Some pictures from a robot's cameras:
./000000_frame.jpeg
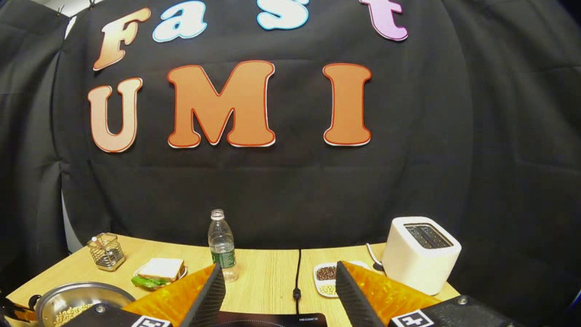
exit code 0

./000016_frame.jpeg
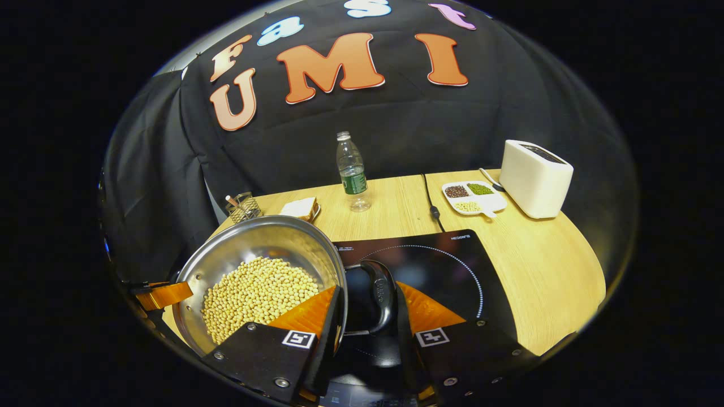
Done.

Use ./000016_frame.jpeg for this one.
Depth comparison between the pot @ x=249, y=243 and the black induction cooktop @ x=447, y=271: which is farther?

pot

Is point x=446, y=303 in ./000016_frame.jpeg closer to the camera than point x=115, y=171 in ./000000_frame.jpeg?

yes

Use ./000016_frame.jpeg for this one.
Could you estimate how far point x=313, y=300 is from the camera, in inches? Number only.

4.4

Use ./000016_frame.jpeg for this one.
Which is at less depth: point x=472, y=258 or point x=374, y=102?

point x=472, y=258

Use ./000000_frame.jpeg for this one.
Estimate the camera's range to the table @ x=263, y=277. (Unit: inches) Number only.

21.3

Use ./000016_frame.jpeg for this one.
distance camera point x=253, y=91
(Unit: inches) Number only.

18.0

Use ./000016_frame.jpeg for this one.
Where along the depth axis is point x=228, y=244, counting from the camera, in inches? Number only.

9.1

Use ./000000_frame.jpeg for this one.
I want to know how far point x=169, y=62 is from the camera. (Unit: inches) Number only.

25.9

